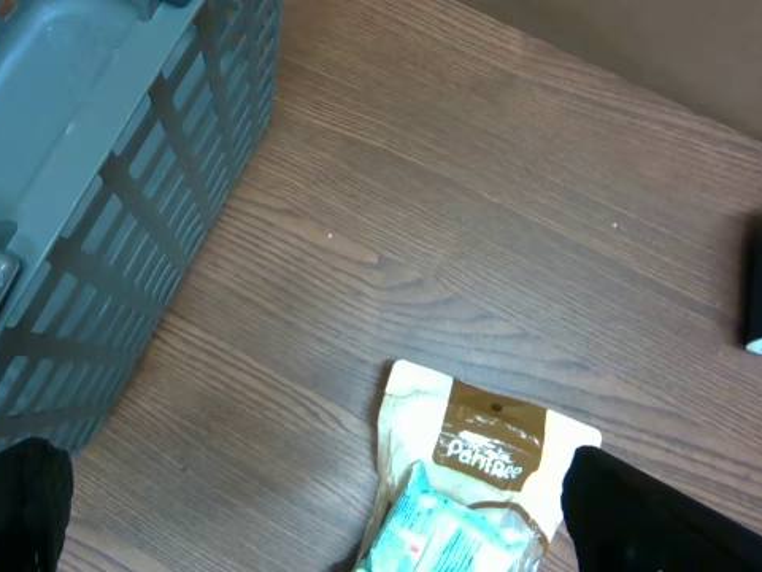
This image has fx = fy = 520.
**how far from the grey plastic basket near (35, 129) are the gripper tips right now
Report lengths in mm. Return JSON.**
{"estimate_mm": 437}

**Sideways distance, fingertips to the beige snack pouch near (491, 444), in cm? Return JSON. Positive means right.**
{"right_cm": 12.4}

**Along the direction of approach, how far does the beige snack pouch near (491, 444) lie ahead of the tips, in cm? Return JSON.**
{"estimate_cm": 20.1}

